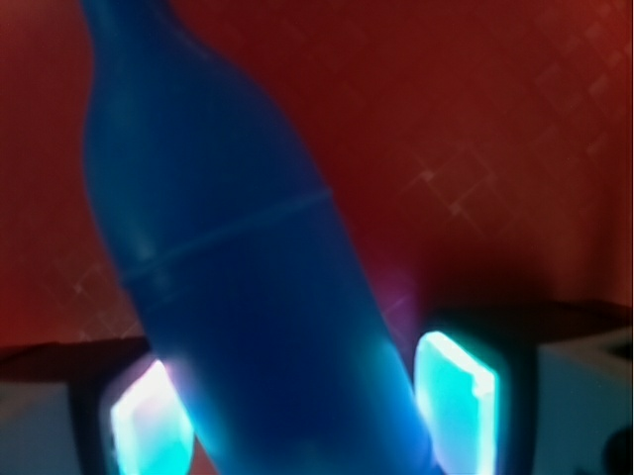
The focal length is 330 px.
the point at 39,229 depth (from camera): 7.4 cm
range to the point at 34,180: 7.3 cm
real distance the point at 39,229 to the point at 456,152: 9.6 cm
camera depth of the point at 66,104: 6.9 cm
3D dist the point at 66,104 to the point at 398,27: 7.4 cm
line length the point at 479,163 to the point at 59,40: 9.6 cm
the point at 479,163 depth value: 6.5 cm
